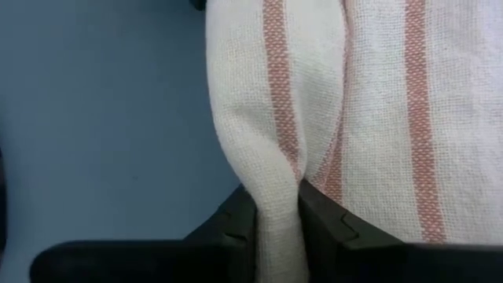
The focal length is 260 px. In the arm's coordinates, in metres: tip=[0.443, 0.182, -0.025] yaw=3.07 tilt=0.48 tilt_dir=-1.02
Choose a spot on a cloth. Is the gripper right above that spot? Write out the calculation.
Cloth: at (357, 82)
Where the gripper would land: (277, 185)
Offset right in the image: about 0.034 m
Offset up in the image: about 0.046 m
Image right, in the arm's axes = (cos(yaw), sin(yaw)) = (cos(3.07), sin(3.07)) = (-0.997, 0.072)
Image up, in the arm's axes = (-sin(yaw), cos(yaw)) = (-0.072, -0.997)
Move = offset right * image right + offset up * image up = 0.034 * (-0.997, 0.072) + 0.046 * (-0.072, -0.997) = (-0.037, -0.043) m
Target = tip + move = (0.443, 0.182) + (-0.037, -0.043) = (0.406, 0.139) m
Distance to move = sqrt((-0.037)^2 + (-0.043)^2) = 0.057 m
Lined up (within 0.02 m)? 0.057 >= 0.02, so no
